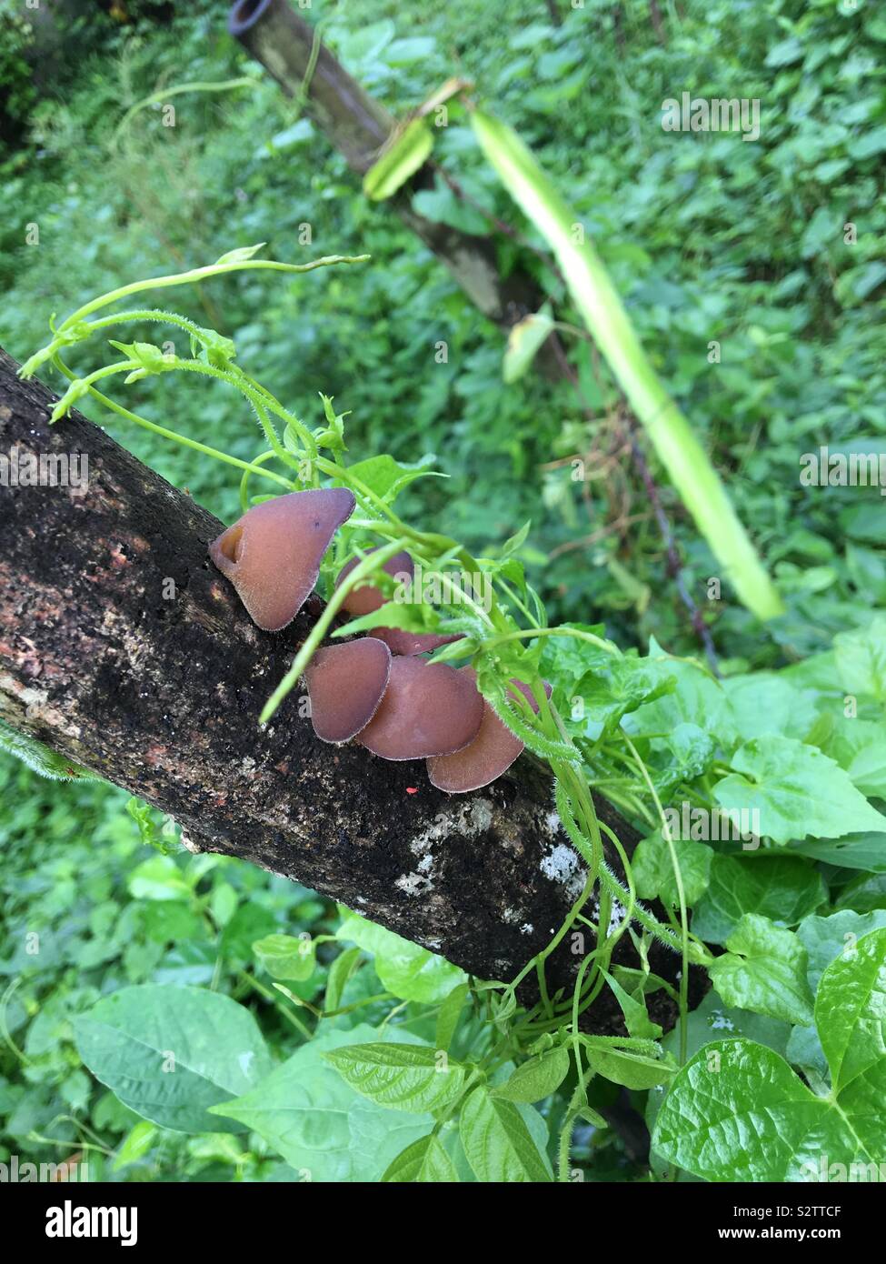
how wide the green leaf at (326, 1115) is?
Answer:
8 centimetres.
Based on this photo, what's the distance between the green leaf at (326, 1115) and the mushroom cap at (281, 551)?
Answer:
26 centimetres.
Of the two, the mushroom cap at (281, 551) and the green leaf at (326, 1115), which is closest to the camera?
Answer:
The mushroom cap.
